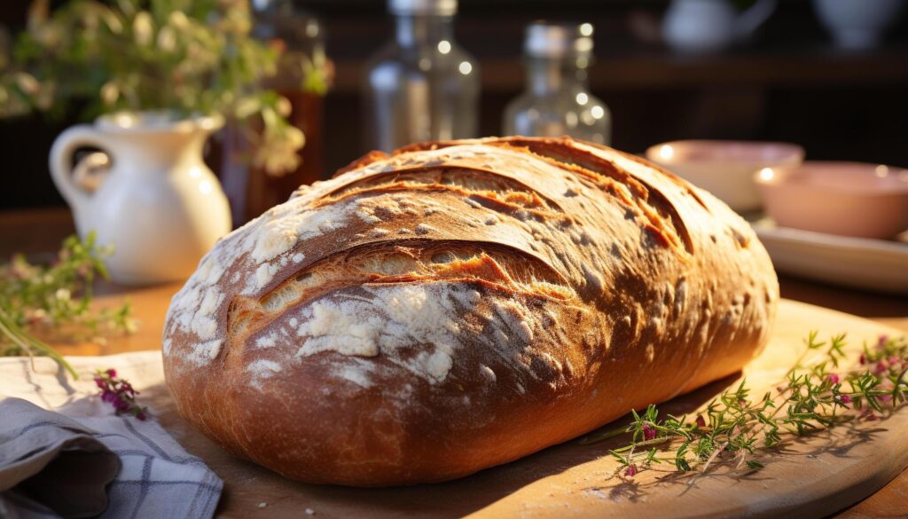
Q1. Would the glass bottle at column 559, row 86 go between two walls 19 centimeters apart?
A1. Yes

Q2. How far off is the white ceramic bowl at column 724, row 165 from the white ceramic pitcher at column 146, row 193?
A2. 39.5 centimeters

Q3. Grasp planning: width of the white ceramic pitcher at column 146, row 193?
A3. 11.6 centimeters

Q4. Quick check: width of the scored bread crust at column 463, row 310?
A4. 15.4 centimeters

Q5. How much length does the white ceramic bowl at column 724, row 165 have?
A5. 10.9 centimeters

